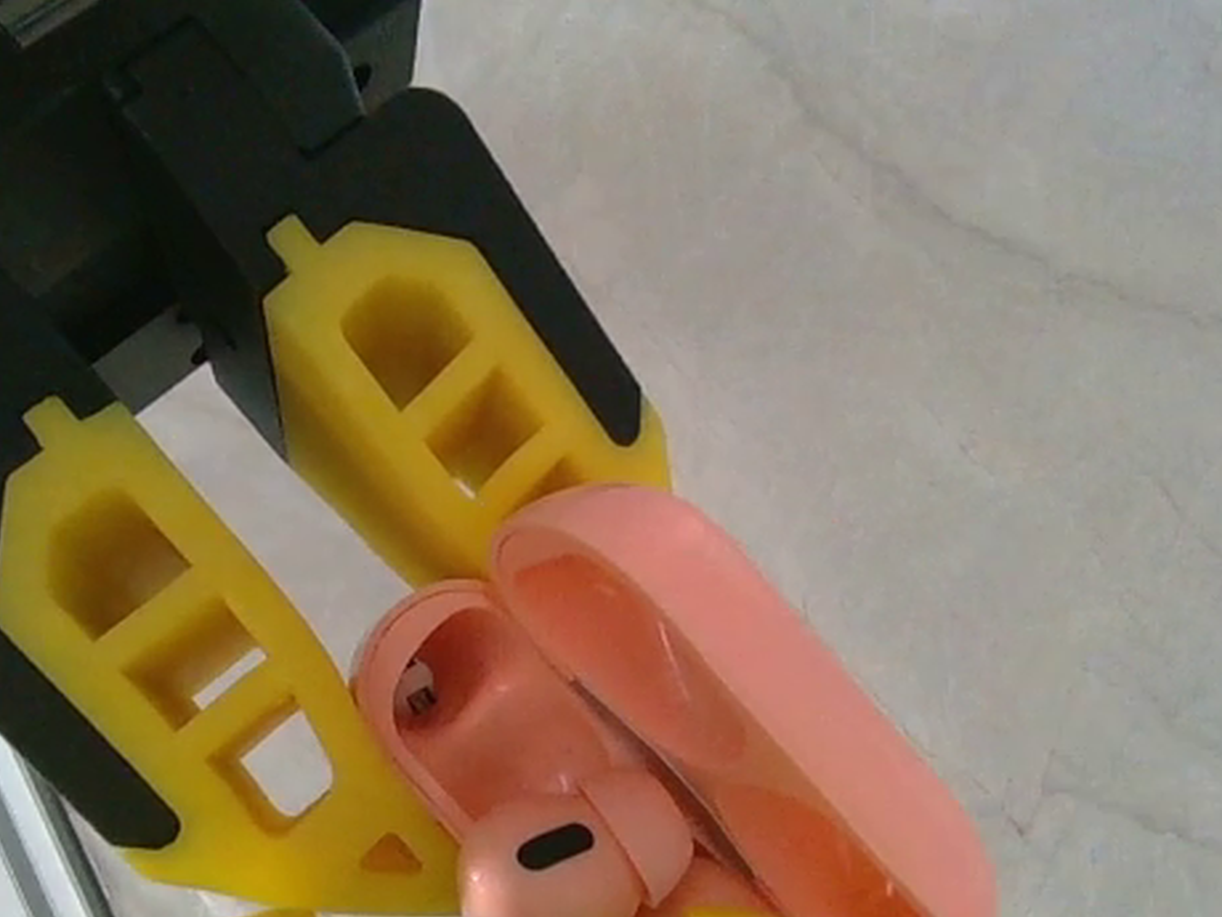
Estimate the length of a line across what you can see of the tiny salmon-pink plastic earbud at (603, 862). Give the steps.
Real size ~ 2.2 cm
Edges: (463, 905), (692, 836)
Size in pixels = sqrt((692 - 463)**2 + (905 - 836)**2) = 239 px
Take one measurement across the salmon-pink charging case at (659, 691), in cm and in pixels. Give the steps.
Real size ~ 5.1 cm
Edges: (387, 615), (929, 766)
Size in pixels = sqrt((929 - 387)**2 + (766 - 615)**2) = 563 px
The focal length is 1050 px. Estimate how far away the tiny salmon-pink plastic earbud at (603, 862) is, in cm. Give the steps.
Distance = focal length * real size / size in pixels = 1050 * 2.2 / 239 = 9.7 cm
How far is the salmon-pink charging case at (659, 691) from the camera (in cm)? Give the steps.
Distance = focal length * real size / size in pixels = 1050 * 5.1 / 563 = 9.5 cm
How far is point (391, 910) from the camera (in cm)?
10.0
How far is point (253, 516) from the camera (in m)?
0.370
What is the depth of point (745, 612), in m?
0.086
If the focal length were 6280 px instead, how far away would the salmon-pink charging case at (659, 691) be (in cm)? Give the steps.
Distance = focal length * real size / size in pixels = 6280 * 5.1 / 563 = 56.9 cm
